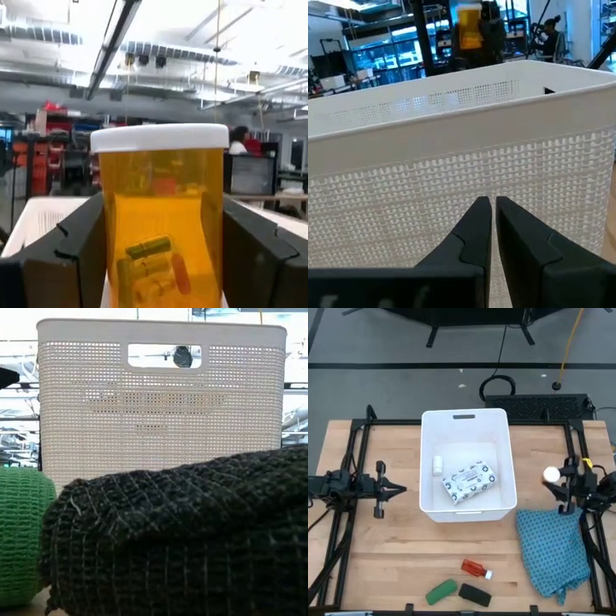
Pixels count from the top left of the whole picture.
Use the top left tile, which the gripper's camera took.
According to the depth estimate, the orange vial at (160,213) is 0.08 m from the camera.
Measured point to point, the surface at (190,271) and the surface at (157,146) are 0.04 m apart.
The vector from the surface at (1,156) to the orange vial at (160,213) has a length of 4.85 m.
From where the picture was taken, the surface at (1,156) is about 4.25 m away.
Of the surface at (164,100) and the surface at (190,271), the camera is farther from the surface at (164,100).
